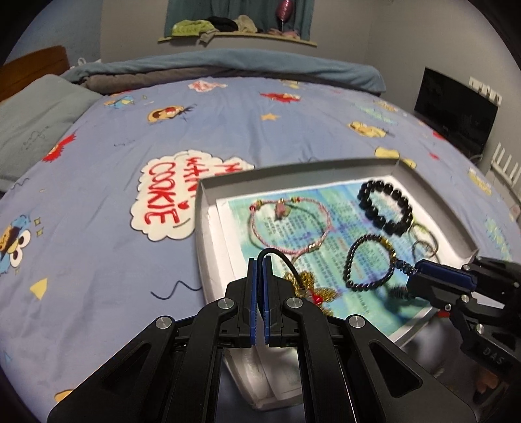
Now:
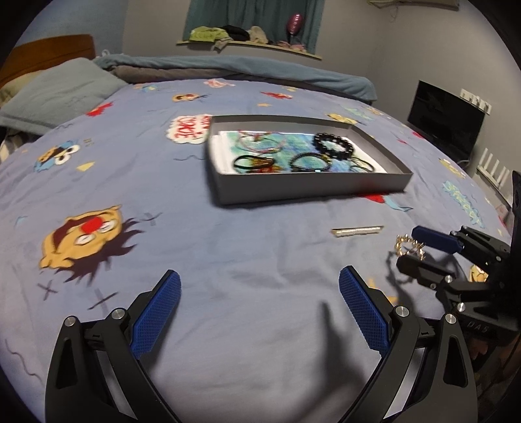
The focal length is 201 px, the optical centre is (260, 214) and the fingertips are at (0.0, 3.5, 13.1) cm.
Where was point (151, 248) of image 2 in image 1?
out of view
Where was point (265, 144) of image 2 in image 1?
[296, 225]
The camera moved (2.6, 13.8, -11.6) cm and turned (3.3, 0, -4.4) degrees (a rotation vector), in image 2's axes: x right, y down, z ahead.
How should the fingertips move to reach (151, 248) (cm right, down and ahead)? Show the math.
Same point in image 1: out of view, so can't triangulate
Depth by eye ≈ 14.1 cm
Right of the camera ≈ -8.6 cm
Down from the camera ≈ 2.7 cm
Offset = (right, down, depth) - fingertips = (-8.6, 2.7, 14.1) - (0.0, 3.5, 13.1) = (-8.6, -0.8, 1.0) cm
Between the fingers? no
